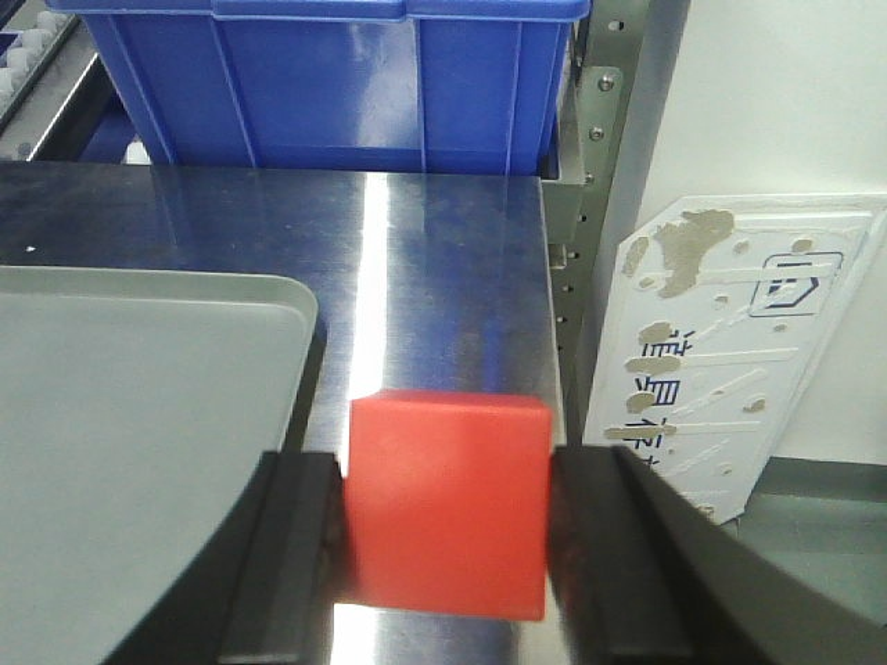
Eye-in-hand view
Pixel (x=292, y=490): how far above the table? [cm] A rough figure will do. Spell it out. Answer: twenty-one centimetres
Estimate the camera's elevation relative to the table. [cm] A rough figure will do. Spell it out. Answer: twenty-nine centimetres
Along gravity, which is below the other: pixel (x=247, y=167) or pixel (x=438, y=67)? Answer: pixel (x=247, y=167)
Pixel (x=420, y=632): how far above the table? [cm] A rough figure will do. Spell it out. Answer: zero centimetres
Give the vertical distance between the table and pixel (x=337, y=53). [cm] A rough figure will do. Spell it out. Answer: nine centimetres
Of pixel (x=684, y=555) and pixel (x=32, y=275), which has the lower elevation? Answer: pixel (x=32, y=275)
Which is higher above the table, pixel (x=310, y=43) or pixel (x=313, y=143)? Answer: pixel (x=310, y=43)
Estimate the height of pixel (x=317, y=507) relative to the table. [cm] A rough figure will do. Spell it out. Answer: twenty-one centimetres
